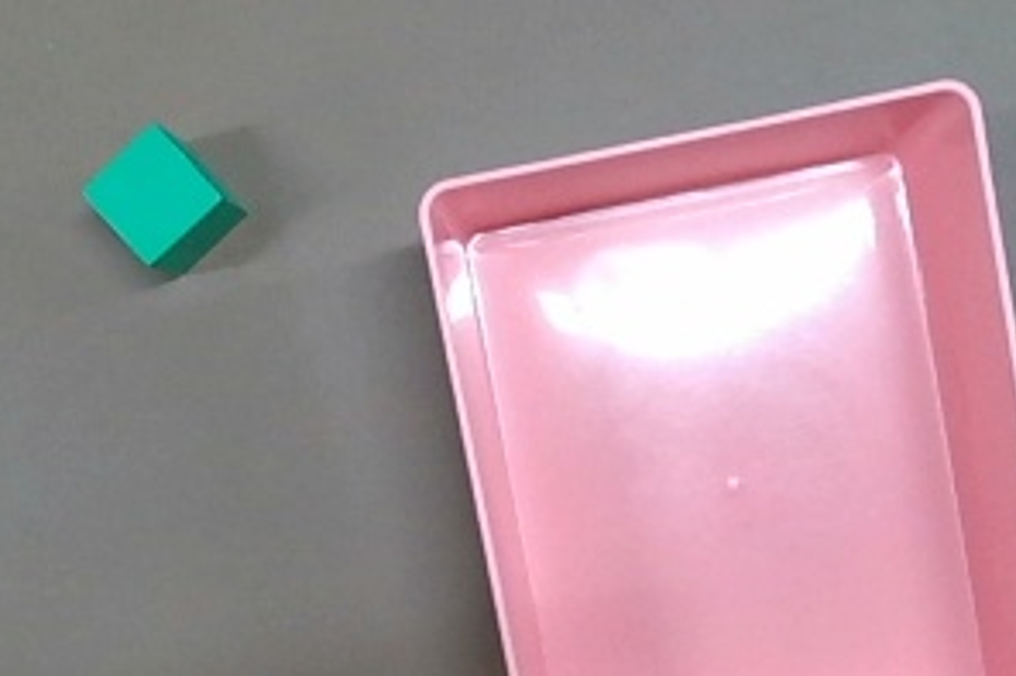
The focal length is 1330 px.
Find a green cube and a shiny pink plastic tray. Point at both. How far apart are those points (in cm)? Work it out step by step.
Green cube: pixel (159, 197), depth ≈ 61.9 cm
Shiny pink plastic tray: pixel (732, 341), depth ≈ 66.2 cm
Gap across the image ≈ 28.1 cm
Depth gap = 66.2 - 61.9 = 4.3 cm
Distance = √(gap across the image² + depth gap²) = √(28.1² + 4.3²) = 28.4 cm
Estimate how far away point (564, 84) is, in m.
0.655
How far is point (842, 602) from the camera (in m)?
0.674
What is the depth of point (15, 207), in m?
0.672
